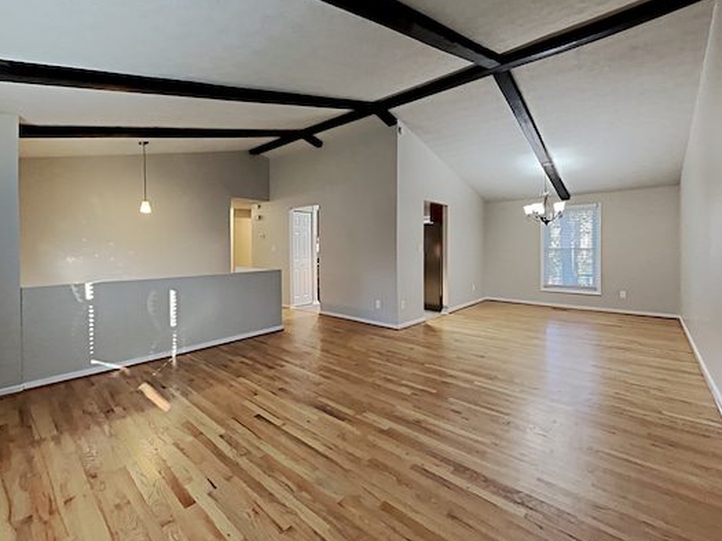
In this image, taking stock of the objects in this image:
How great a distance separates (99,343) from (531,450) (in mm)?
4052

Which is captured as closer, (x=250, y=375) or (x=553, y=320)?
(x=250, y=375)

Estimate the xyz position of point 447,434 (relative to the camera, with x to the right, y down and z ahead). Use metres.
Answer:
(0.59, 1.13, 2.55)

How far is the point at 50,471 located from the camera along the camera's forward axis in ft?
6.78

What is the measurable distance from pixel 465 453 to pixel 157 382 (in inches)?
112

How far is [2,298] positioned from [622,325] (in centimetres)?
790

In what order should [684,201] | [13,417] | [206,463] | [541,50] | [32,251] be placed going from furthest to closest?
[684,201] > [32,251] > [541,50] > [13,417] > [206,463]

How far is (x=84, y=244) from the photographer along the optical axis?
4.87 m

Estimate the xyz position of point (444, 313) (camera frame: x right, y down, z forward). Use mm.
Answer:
(1547, 767, 6704)

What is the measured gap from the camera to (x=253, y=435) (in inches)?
97.7

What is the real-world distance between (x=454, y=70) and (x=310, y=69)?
5.58 ft

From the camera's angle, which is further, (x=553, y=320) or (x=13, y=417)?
(x=553, y=320)

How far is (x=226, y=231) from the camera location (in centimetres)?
629

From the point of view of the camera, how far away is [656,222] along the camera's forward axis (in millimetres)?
6423

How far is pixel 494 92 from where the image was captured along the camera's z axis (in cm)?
412

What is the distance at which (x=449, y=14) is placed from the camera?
2.52m

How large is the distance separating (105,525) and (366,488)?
4.18 ft

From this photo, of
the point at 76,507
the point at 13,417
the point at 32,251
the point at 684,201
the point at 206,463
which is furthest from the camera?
the point at 684,201

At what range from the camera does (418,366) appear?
388 centimetres

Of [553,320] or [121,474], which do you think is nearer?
[121,474]

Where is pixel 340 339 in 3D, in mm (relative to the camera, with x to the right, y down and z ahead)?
(-298, 922, 4874)

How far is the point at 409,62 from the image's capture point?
324cm

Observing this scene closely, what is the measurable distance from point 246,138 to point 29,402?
13.3ft
